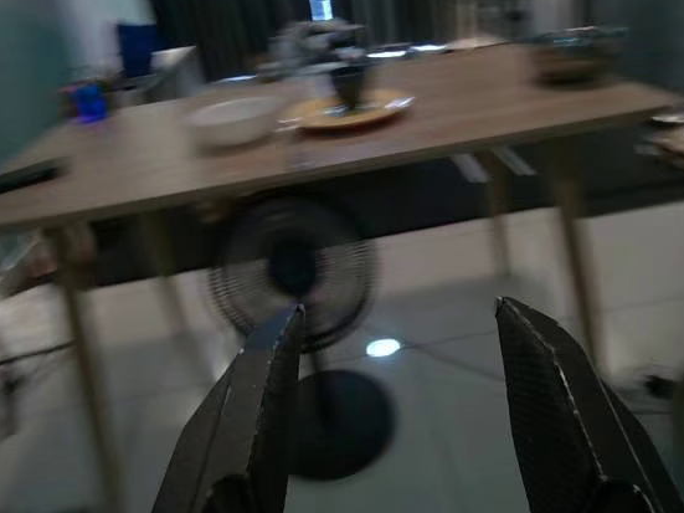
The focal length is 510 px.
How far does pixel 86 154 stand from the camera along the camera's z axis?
3.027 ft

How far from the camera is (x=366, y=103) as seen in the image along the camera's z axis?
2.808 ft

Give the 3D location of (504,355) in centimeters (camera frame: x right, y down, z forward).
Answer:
(3.5, 2.1, 10.8)

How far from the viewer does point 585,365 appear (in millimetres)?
81

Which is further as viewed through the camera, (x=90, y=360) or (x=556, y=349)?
(x=90, y=360)

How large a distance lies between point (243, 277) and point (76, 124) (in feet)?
1.800

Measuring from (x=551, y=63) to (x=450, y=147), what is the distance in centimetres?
29.6

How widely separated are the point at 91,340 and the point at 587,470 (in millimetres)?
994

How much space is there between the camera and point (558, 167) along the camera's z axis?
83.5cm

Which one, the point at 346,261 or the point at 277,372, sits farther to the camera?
the point at 346,261

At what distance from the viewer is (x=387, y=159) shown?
0.719 meters

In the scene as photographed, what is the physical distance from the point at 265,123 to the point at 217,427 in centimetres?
81.2

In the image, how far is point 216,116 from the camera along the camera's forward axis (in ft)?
2.893

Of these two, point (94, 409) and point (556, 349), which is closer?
point (556, 349)

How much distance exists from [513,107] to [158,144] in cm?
60.5

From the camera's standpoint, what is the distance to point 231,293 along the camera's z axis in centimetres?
95.9

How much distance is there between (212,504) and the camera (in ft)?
0.212

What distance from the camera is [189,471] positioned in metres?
0.069

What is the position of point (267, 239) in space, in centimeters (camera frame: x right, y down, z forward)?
(-13.6, -3.2, 93.9)

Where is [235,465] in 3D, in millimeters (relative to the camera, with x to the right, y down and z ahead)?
(-14, 27, 67)

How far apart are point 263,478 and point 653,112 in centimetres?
84.0
